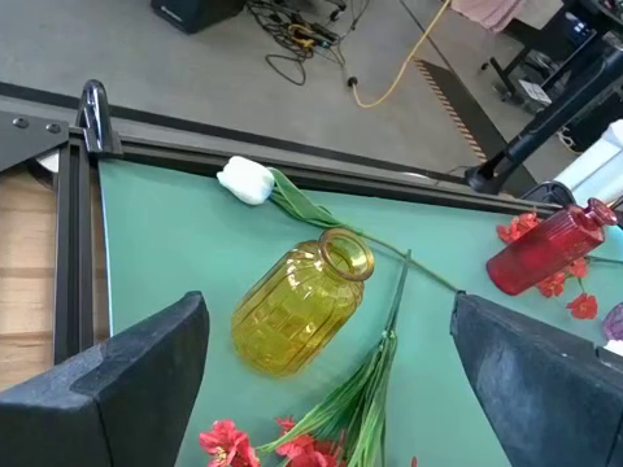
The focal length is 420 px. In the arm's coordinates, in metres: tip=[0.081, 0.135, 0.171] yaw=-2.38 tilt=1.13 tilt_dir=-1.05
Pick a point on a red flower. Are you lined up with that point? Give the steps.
Red flower: at (225, 441)
Spot straight below the gripper: below the image
Error right in the image ≈ 0.029 m
Error up in the image ≈ 0.016 m
Image right, in the arm's axes = (cos(yaw), sin(yaw)) = (cos(-2.38), sin(-2.38)) = (-0.724, -0.690)
Image up, in the arm's axes = (-sin(yaw), cos(yaw)) = (0.690, -0.724)
Move = error right × image right + error up × image up = 0.029 × (-0.724, -0.690) + 0.016 × (0.690, -0.724) = (-0.010, -0.032) m
New position = tip + move = (0.081, 0.135) + (-0.010, -0.032) = (0.071, 0.103) m
Distance to move = √((-0.010)² + (-0.032)²) = 0.034 m
Lined up (within 0.02 m)? 0.034 ≥ 0.02, so no
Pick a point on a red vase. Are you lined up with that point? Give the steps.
Red vase: at (560, 240)
Spot straight below the gripper: below the image
Error right in the image ≈ 0.343 m
Error up in the image ≈ 0.232 m
Image right, in the arm's axes = (cos(yaw), sin(yaw)) = (cos(-2.38), sin(-2.38)) = (-0.724, -0.690)
Image up, in the arm's axes = (-sin(yaw), cos(yaw)) = (0.690, -0.724)
Move = error right × image right + error up × image up = 0.343 × (-0.724, -0.690) + 0.232 × (0.690, -0.724) = (-0.088, -0.405) m
New position = tip + move = (0.081, 0.135) + (-0.088, -0.405) = (-0.007, -0.270) m
Distance to move = √((-0.088)² + (-0.405)²) = 0.414 m
Lined up (within 0.02 m)? 0.414 ≥ 0.02, so no
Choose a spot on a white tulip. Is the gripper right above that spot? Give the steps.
White tulip: at (245, 177)
Spot straight below the gripper: below the image
Error right in the image ≈ 0.014 m
Error up in the image ≈ 0.219 m
Image right, in the arm's axes = (cos(yaw), sin(yaw)) = (cos(-2.38), sin(-2.38)) = (-0.724, -0.690)
Image up, in the arm's axes = (-sin(yaw), cos(yaw)) = (0.690, -0.724)
Move = error right × image right + error up × image up = 0.014 × (-0.724, -0.690) + 0.219 × (0.690, -0.724) = (0.141, -0.168) m
New position = tip + move = (0.081, 0.135) + (0.141, -0.168) = (0.222, -0.033) m
Distance to move = √(0.141² + (-0.168)²) = 0.219 m
Lined up (within 0.02 m)? 0.219 ≥ 0.02, so no
